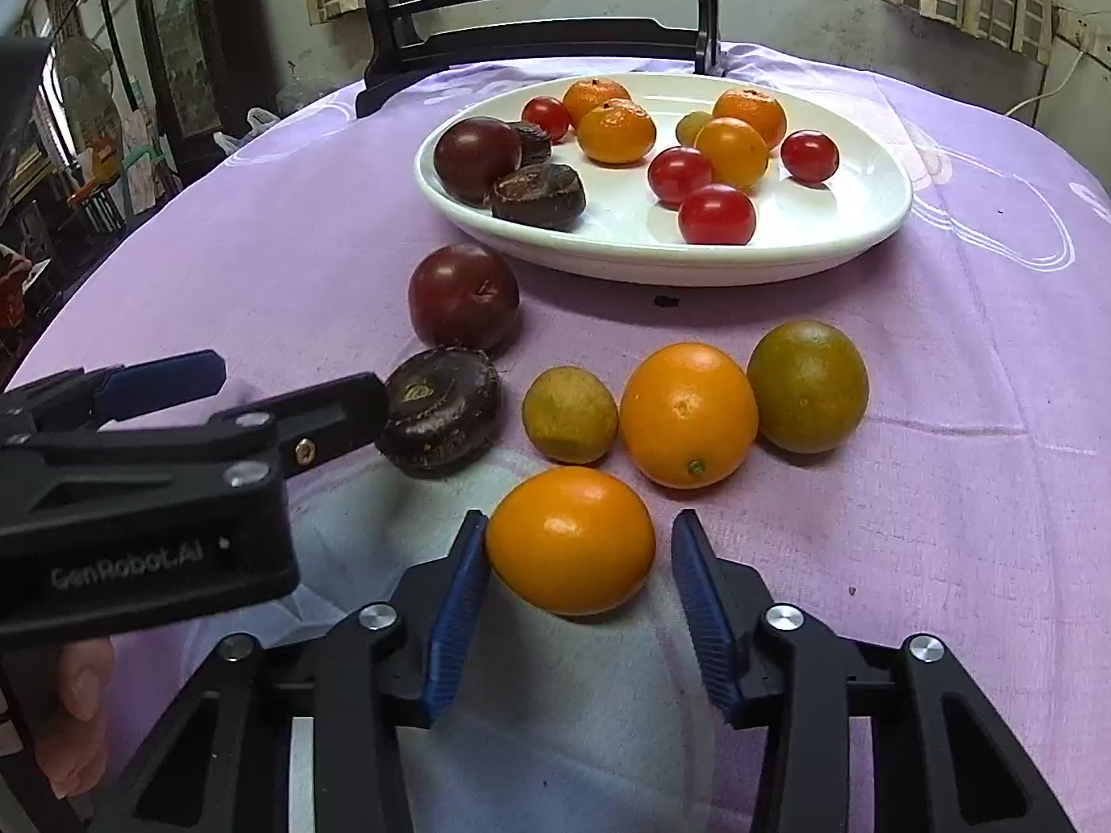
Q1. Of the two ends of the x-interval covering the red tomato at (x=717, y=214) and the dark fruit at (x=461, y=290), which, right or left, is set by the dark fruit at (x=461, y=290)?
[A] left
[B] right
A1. A

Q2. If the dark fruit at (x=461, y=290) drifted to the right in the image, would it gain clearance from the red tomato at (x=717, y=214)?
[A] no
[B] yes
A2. A

